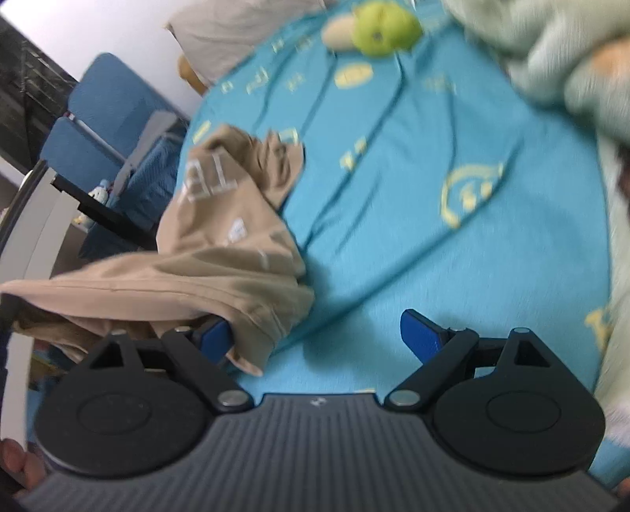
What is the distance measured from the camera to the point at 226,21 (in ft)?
2.44

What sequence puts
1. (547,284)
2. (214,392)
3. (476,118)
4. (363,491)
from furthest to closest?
(476,118), (547,284), (214,392), (363,491)

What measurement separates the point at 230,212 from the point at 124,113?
1241 mm

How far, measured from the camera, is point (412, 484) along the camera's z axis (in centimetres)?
3.3

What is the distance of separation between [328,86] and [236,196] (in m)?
0.26

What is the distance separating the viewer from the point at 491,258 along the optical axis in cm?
19.2

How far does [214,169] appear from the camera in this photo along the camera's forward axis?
1.031 ft

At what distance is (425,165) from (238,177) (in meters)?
0.21

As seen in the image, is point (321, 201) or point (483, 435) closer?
point (483, 435)

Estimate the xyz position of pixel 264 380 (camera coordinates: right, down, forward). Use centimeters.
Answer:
(-5.2, 12.5, 24.5)

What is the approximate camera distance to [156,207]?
106.3 centimetres

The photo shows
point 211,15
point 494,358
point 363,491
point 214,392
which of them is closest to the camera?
point 363,491

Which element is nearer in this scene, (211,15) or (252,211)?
(252,211)

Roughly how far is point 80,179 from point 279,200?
1512mm

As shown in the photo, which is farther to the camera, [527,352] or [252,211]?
[252,211]

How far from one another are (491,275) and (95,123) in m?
1.58

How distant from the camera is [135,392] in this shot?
0.05 meters

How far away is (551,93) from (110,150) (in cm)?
166.7

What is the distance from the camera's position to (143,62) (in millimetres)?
933

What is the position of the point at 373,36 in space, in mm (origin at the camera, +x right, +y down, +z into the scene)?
(86, -338, 383)

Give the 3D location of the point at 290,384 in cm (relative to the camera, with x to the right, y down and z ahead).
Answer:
(-2.6, 12.0, 23.1)

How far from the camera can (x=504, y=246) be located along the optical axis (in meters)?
0.19

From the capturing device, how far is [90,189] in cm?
120.4
